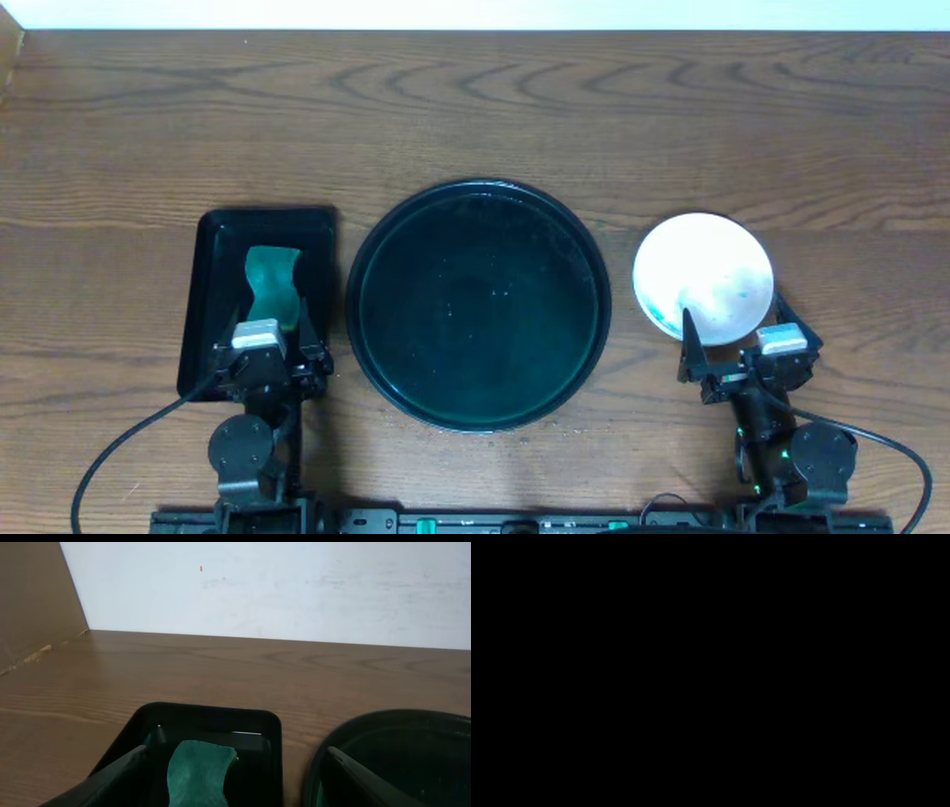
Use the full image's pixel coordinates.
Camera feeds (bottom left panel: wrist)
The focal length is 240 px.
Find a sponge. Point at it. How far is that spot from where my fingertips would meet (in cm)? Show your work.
Where the fingertips would meet: at (234, 759), depth ≈ 9.5 cm
Sponge: at (199, 765), depth ≈ 24.7 cm
Ahead = object depth − fingertip depth = 24.7 − 9.5 = 15.2 cm
Right of the fingertips ≈ -3.8 cm
Down from the fingertips ≈ 6.1 cm
Distance = √(ahead² + right² + down²) = √(15.2² + (-3.8)² + 6.1²) = 16.8 cm
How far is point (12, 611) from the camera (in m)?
0.485
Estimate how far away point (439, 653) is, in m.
0.538
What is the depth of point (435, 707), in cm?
37.6
